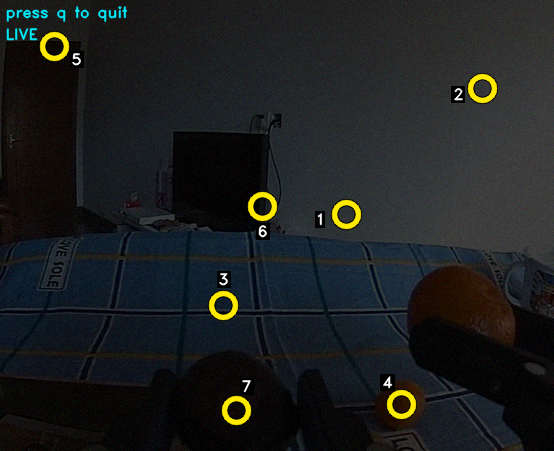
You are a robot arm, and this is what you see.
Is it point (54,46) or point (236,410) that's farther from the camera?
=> point (54,46)
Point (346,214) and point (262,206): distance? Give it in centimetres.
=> ~38 cm
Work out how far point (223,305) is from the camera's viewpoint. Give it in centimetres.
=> ~41 cm
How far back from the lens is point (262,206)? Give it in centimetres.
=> ~175 cm
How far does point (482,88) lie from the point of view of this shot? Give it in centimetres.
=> ~115 cm
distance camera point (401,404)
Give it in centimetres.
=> ~24 cm
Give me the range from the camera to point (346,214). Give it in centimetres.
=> ~163 cm
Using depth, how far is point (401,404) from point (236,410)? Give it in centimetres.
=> ~19 cm
